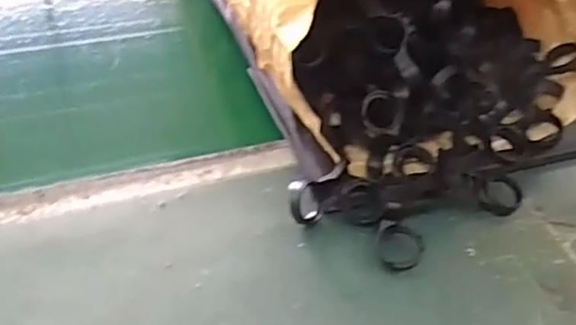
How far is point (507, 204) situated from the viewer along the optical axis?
592 mm

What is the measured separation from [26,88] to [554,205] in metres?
0.59

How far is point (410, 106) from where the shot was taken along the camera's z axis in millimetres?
599

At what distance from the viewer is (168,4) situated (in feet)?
2.78

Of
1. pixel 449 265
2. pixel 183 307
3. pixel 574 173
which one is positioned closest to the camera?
pixel 183 307

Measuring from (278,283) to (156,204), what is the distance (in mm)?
143

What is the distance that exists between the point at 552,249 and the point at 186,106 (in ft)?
1.46

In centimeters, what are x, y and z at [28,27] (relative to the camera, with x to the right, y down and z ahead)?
(-33.3, -17.3, 77.6)

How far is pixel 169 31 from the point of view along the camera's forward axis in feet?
2.63

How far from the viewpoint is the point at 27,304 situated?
0.49 metres

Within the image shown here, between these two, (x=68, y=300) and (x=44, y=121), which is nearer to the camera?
(x=68, y=300)

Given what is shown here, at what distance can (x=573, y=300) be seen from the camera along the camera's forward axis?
20.98 inches

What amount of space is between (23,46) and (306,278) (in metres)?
0.48

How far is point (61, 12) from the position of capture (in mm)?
802

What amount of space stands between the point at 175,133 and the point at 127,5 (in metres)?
0.23

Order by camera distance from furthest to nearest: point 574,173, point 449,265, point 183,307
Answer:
point 574,173 > point 449,265 > point 183,307

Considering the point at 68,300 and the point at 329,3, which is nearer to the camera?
the point at 68,300

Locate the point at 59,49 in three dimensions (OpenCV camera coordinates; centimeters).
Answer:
(-28.3, -13.9, 74.7)

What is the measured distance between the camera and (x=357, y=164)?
0.60 metres

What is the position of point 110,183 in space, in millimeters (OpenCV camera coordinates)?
(-172, 20, 586)

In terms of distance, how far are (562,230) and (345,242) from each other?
0.711 feet

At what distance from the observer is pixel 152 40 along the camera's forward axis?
78.4 centimetres

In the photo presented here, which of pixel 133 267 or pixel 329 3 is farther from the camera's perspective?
pixel 329 3
